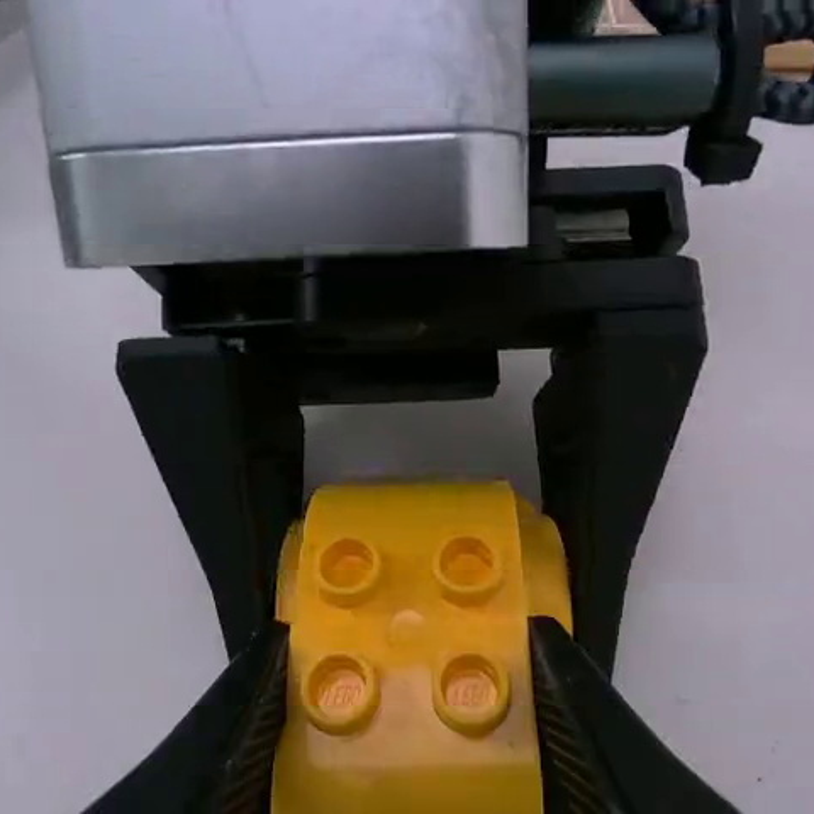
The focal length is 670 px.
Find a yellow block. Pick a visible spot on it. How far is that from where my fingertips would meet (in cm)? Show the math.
Where the fingertips would meet: pixel (419, 658), depth: about 9.5 cm
Yellow block: pixel (409, 589), depth: about 8.9 cm
Ahead = object depth - fingertip depth = 8.9 - 9.5 = -0.6 cm
Right of the fingertips: about -0.1 cm
Down from the fingertips: about -1.1 cm
Distance = sqrt(ahead^2 + right^2 + down^2) = sqrt((-0.6)^2 + (-0.1)^2 + (-1.1)^2) = 1.3 cm
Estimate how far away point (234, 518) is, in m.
0.11
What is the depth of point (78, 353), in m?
0.21
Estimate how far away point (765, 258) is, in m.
0.23
